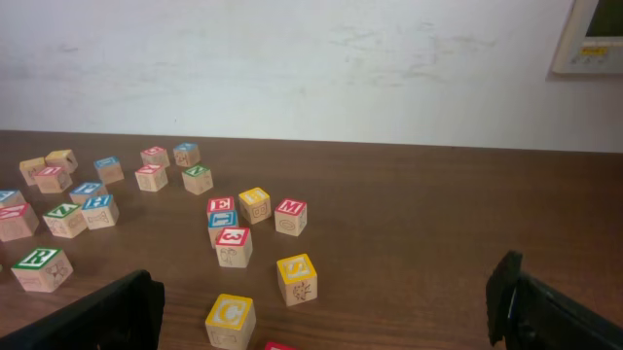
1. How wide is the red-lettered cube seen at (290, 212) where the fingers would close on it?
a) 4.0 centimeters
b) 6.0 centimeters
a
2. What's the camera's distance to the red-lettered cube seen at (290, 212)?
a) 16.6 centimeters
b) 11.1 centimeters
c) 24.8 centimeters
d) 37.0 centimeters
d
